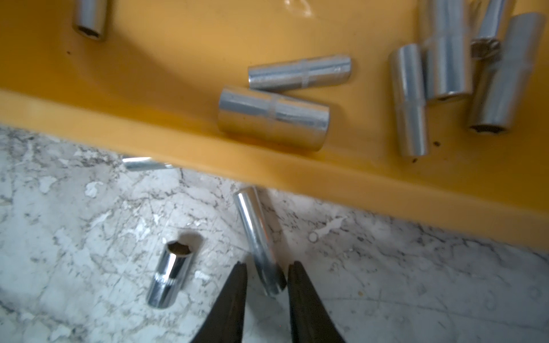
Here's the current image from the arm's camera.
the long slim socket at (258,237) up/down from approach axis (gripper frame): 18 mm up.
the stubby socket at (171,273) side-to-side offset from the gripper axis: 47 mm to the left.
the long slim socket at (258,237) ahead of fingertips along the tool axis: 7 mm.
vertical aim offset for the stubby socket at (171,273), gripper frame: 5 mm up.
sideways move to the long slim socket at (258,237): 6 mm to the left.
